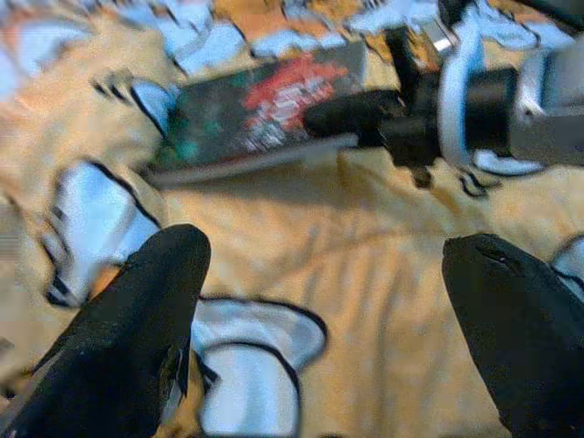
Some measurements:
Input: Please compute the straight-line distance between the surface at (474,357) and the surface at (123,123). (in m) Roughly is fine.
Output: 0.32 m
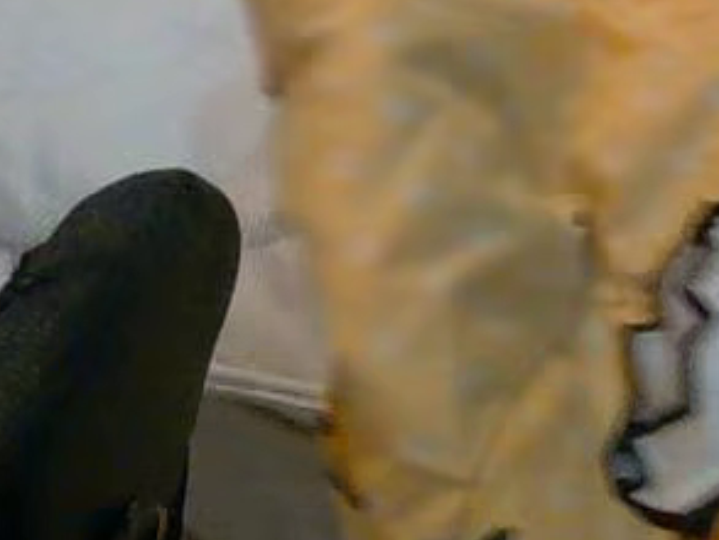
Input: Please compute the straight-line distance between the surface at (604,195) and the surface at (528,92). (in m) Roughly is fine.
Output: 0.05 m
